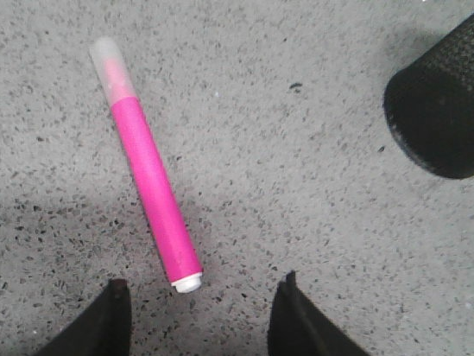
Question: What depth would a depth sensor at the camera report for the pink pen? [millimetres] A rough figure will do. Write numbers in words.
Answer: one hundred ninety-three millimetres

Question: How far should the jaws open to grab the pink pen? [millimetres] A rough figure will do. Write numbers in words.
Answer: fifteen millimetres

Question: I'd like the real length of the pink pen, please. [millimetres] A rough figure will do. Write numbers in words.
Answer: one hundred thirty-five millimetres

